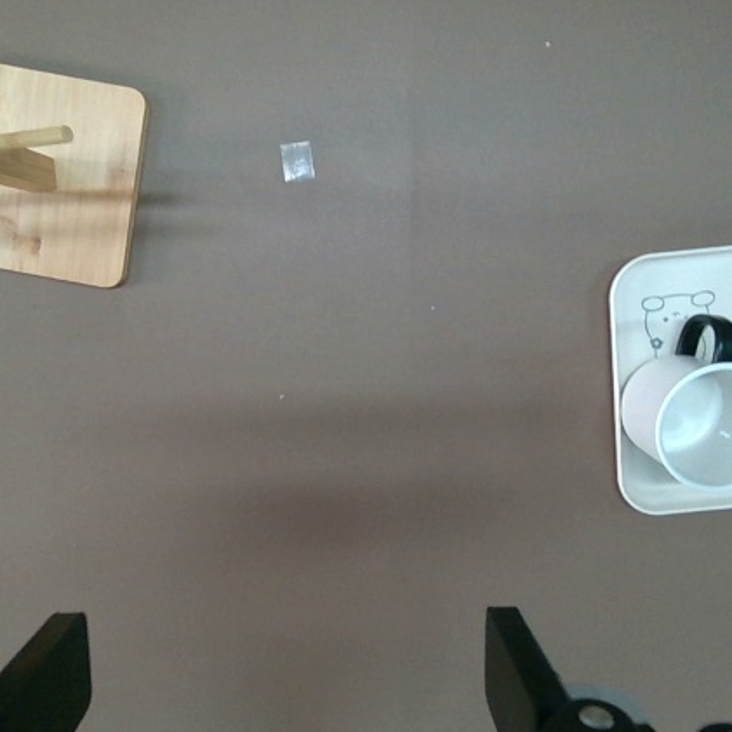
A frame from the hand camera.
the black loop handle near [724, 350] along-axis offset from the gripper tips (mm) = 319
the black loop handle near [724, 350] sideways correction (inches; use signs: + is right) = 11.3
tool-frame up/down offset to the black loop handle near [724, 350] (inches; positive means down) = -1.9
